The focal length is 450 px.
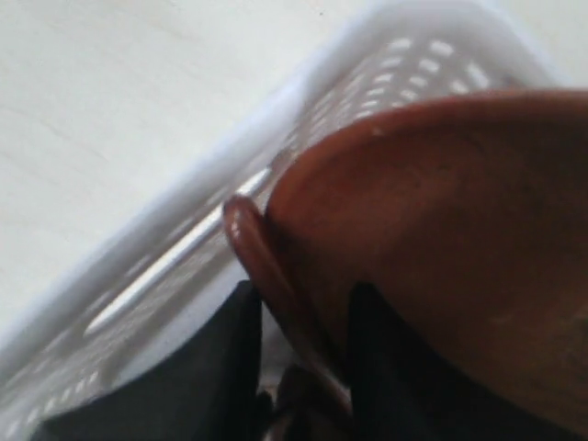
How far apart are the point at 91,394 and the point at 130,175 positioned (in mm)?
76

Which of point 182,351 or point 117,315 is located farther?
point 117,315

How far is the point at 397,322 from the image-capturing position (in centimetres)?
9.7

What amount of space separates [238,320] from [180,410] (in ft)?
0.114

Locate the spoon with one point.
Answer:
(261, 255)

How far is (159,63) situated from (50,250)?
0.075 metres

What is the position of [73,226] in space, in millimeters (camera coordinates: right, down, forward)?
(-76, 8, 159)

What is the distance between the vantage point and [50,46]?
0.530 feet

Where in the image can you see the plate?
(459, 239)

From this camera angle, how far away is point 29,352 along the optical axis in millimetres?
155

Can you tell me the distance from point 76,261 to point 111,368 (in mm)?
39

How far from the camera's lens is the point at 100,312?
15.8 centimetres

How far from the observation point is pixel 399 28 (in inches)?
6.57

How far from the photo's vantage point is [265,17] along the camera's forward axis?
0.164 metres

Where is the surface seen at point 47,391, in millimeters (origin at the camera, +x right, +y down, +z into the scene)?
(-84, 64, 156)

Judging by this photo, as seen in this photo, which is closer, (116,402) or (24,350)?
(116,402)

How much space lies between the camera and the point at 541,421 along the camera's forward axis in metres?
0.061

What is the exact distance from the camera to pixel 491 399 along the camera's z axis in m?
0.068

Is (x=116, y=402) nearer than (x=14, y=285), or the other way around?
(x=116, y=402)
